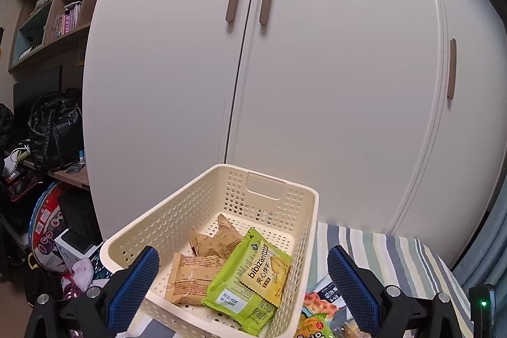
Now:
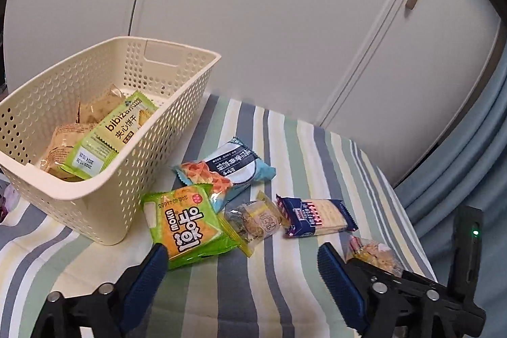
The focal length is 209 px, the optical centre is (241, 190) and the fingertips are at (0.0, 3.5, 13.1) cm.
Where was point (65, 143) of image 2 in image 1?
[194, 275]
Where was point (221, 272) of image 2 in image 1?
out of view
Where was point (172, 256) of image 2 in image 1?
out of view
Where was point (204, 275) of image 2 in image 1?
out of view
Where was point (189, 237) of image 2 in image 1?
out of view
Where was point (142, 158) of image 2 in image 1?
[292, 309]
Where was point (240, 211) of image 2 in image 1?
[343, 327]
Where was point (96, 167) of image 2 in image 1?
[239, 305]
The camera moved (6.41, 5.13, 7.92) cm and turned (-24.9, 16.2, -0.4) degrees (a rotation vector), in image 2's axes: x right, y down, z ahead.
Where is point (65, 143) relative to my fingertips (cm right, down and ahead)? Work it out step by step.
Same point in image 1: (194, 275)
Lens distortion: too large to triangulate
Estimated depth ≈ 16.4 cm
Right of the camera ≈ -19.3 cm
Down from the camera ≈ -5.2 cm
From the fingertips = (right, down, depth) − fingertips = (-19.3, -5.2, 16.4) − (0.0, 3.5, 13.1) = (-19.3, -8.7, 3.3) cm
Would the fingertips close on that exact spot? no
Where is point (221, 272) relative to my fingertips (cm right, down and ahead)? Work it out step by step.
Same point in image 1: out of view, so can't triangulate
Estimated depth ≈ 17.6 cm
Right of the camera ≈ -1.8 cm
Down from the camera ≈ 7.4 cm
From the fingertips = (right, down, depth) − fingertips = (-1.8, 7.4, 17.6) − (0.0, 3.5, 13.1) = (-1.8, 3.9, 4.5) cm
Would the fingertips close on that exact spot? no
